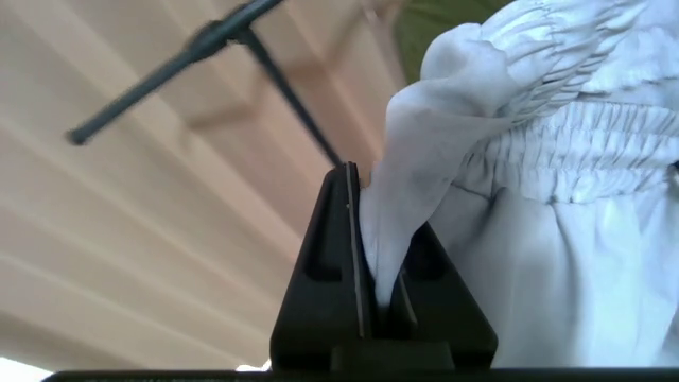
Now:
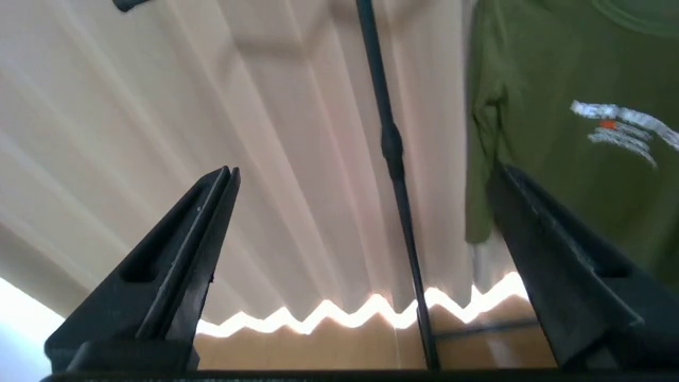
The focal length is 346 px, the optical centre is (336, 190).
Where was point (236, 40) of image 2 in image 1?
[187, 123]
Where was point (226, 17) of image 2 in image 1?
[174, 104]
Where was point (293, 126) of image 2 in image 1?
[264, 174]
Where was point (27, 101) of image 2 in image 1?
[31, 218]
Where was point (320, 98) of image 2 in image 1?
[279, 145]
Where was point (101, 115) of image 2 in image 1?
[96, 212]
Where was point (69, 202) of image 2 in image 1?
[94, 288]
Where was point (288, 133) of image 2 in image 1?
[261, 181]
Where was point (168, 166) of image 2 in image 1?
[167, 237]
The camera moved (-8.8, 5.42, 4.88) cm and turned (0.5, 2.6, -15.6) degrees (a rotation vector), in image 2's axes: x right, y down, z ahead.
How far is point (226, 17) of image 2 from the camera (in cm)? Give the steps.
Match in image 1: (174, 104)
Lens distortion: small
With the camera's turn undone = (174, 104) rotated by (-0.5, -2.6, 15.6) degrees = (185, 62)
Disparity in y = 62 − 17 = 45 px
Pixels from centre = 62 − 190 = -128 px
Depth = (focal length × move down − pixels from centre × move ahead) / disparity = (346 × 5.42 − (-128) × 4.88) / 45 = (1875.32 − (-624.64)) / 45 = 2499.96 / 45 = 55.6 cm
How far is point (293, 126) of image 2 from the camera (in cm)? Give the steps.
Match in image 1: (264, 174)
Lens distortion: small
With the camera's turn undone = (264, 174) rotated by (-0.5, -2.6, 15.6) degrees = (254, 156)
Disparity in x = 254 − 293 = -39 px
Pixels from centre = 254 − 336 = -82 px
Depth = (focal length × move right − pixels from centre × move ahead) / disparity = (346 × (-8.8) − (-82) × 4.88) / (-39) = (-3044.8 − (-400.16)) / (-39) = -2644.64 / (-39) = 67.8 cm
